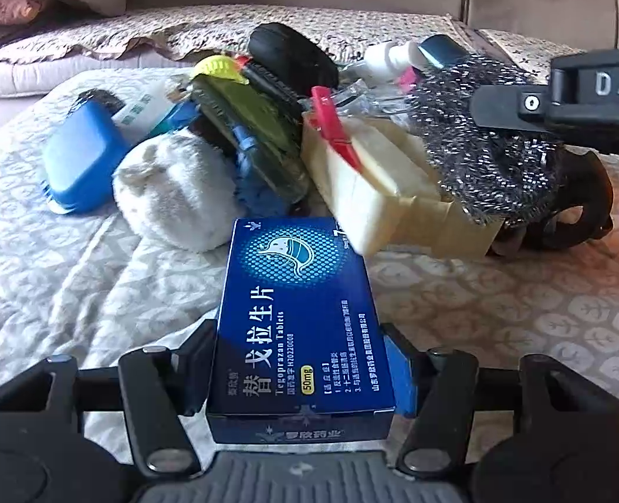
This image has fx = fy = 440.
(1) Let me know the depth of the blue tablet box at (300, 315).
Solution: 13.9 cm
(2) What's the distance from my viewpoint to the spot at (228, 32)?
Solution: 88.2 cm
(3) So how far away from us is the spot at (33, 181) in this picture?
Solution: 29.5 cm
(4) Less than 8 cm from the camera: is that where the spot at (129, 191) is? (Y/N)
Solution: N
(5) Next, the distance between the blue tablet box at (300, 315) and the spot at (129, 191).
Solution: 9.4 cm
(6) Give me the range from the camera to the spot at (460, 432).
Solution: 7.0 cm
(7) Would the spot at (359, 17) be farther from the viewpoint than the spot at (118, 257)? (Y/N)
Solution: Y
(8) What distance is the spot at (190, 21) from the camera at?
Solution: 104.0 cm
